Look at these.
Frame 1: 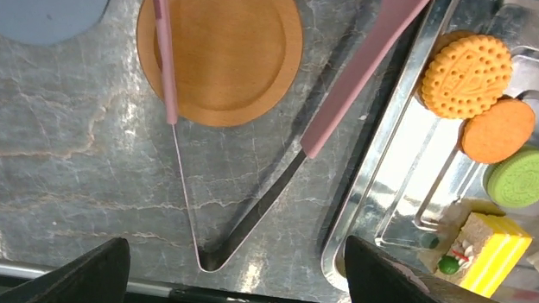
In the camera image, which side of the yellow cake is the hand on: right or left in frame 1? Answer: left
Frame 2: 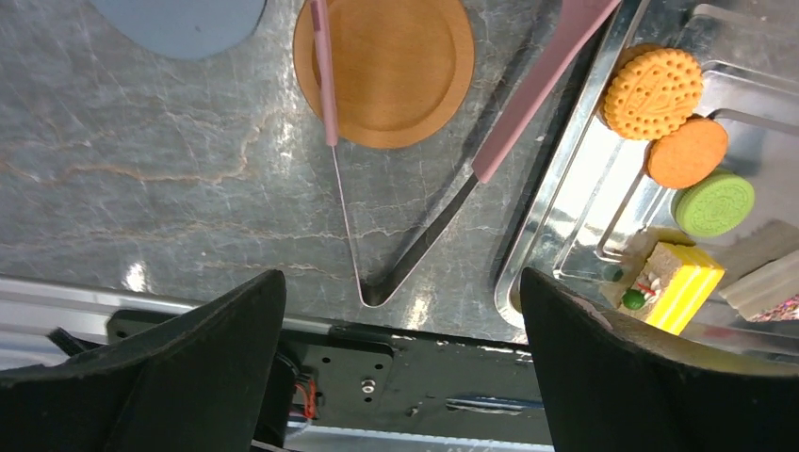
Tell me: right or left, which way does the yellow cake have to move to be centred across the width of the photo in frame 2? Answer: left
